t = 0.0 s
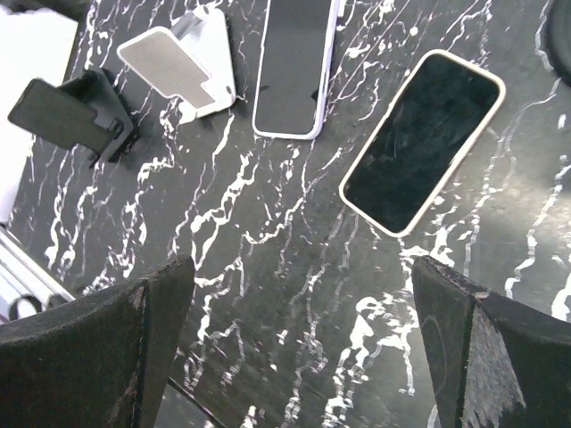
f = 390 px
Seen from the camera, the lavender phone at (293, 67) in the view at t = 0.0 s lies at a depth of 37.7 cm.
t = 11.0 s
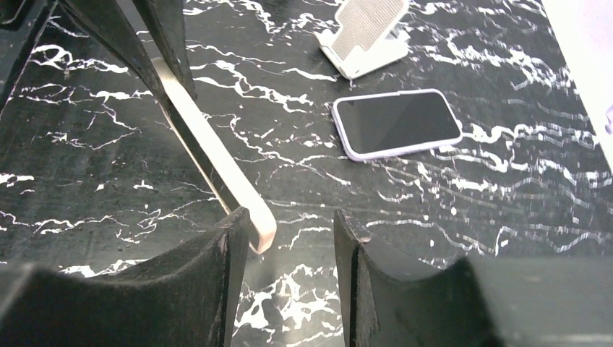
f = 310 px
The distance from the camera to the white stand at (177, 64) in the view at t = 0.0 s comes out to 38.1 cm.
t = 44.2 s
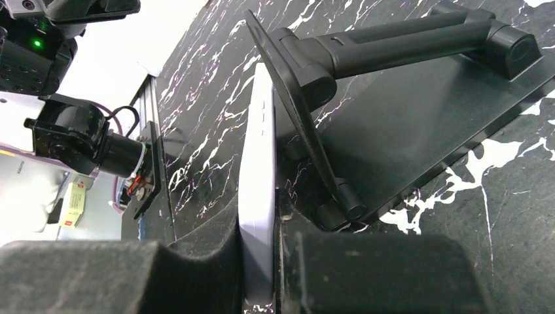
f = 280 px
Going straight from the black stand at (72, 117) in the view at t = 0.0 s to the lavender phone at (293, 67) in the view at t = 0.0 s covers 26.4 cm.
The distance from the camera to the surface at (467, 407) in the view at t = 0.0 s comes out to 9.0 cm.
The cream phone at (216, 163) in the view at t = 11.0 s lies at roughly 18.9 cm from the camera.
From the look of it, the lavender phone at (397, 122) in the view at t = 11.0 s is 35.6 cm from the camera.
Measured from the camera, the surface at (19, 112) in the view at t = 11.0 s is 28.2 cm away.
